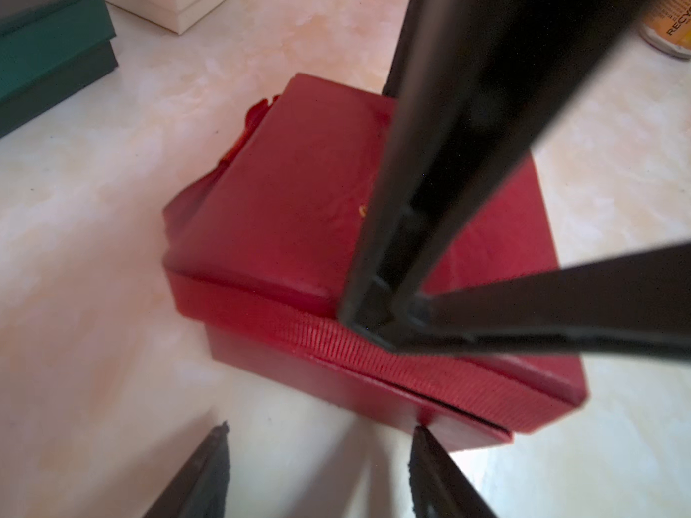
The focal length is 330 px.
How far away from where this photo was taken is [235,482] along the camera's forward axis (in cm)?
9.6

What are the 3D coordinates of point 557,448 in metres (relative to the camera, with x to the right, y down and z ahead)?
(0.073, 0.061, 0.123)

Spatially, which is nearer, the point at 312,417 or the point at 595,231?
the point at 312,417

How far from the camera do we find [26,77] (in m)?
0.123

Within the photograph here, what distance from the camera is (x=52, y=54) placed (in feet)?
0.419

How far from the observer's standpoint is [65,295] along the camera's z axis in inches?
4.20

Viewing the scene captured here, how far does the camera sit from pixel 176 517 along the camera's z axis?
2.46 inches

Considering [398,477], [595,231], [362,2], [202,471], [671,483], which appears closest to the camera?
[202,471]

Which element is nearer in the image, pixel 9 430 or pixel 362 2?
pixel 9 430

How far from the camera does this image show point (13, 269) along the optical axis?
0.106 meters

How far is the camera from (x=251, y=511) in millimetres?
94

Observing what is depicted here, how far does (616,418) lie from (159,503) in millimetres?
154

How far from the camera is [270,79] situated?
182mm

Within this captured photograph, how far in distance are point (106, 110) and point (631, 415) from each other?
0.823ft

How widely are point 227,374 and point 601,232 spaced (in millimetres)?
192

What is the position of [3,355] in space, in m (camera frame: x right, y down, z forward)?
(-0.105, 0.028, 0.095)

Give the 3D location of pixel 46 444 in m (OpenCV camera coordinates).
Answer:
(-0.084, 0.049, 0.089)

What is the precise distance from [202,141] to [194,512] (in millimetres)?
135

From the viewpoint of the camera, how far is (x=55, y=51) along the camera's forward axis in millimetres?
128

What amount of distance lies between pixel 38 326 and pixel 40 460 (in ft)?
0.123

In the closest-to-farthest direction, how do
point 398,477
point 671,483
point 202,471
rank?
1. point 202,471
2. point 398,477
3. point 671,483

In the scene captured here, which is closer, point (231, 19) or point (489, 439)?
point (489, 439)

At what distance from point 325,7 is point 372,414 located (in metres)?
0.248
